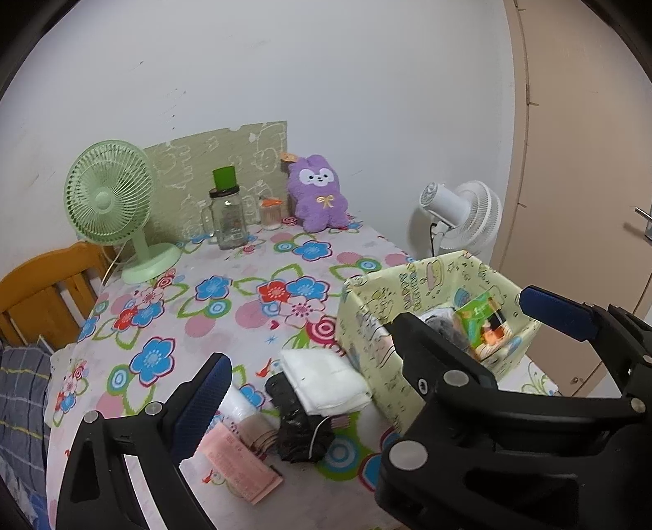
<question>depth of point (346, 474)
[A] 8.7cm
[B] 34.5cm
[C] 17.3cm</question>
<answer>[C] 17.3cm</answer>
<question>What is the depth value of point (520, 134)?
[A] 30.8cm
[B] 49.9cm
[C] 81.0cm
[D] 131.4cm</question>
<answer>[C] 81.0cm</answer>
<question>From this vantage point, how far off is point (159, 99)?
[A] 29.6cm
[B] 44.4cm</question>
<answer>[B] 44.4cm</answer>
